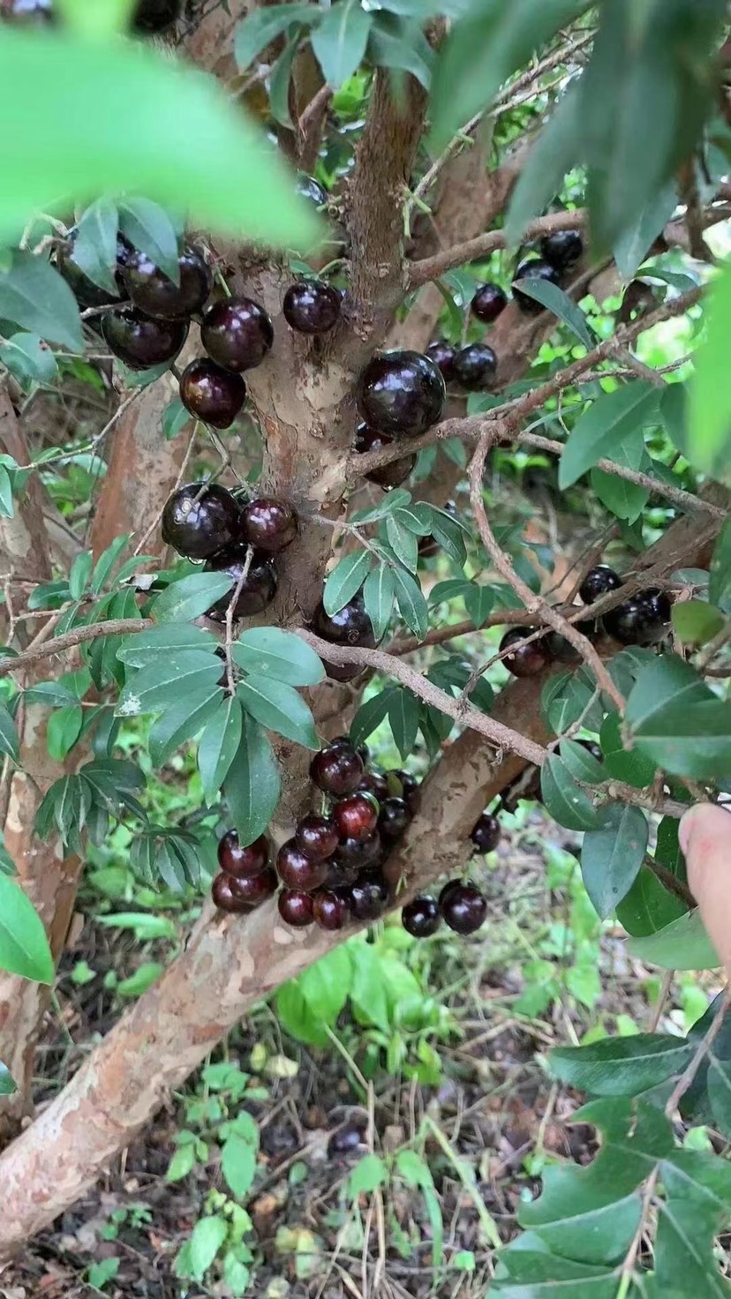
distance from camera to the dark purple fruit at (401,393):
0.344 meters.
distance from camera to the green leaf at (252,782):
0.319 meters.
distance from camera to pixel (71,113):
0.125 meters.
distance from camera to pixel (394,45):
0.238 meters.
